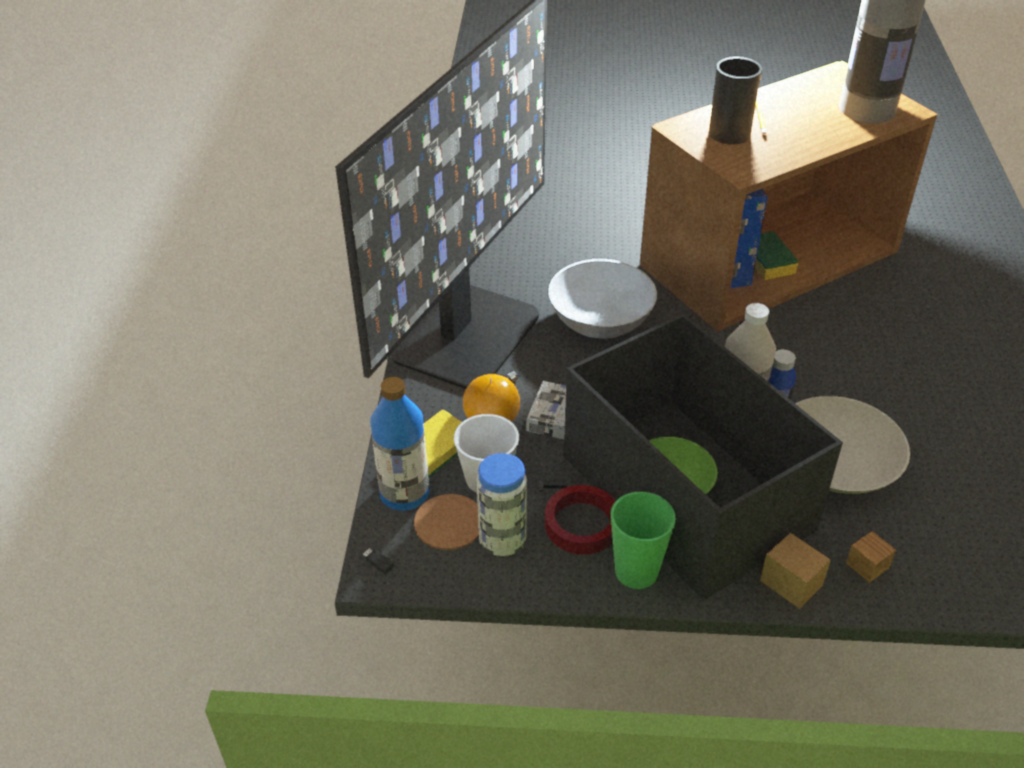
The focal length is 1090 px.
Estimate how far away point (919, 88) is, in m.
2.33
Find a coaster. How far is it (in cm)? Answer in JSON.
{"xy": [447, 522], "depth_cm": 146.3}
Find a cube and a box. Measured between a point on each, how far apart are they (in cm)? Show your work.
Cube: pixel (870, 556), depth ≈ 137.3 cm
Box: pixel (794, 570), depth ≈ 133.9 cm
Gap in the image plane ≈ 10.5 cm
Depth gap = 137.3 − 133.9 = 3.4 cm
Distance = √(gap in the image plane² + depth gap²) = √(10.5² + 3.4²) = 11.0 cm
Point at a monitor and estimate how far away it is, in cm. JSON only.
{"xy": [447, 209], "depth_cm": 153.5}
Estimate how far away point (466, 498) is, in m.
1.49
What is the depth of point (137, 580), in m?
2.24
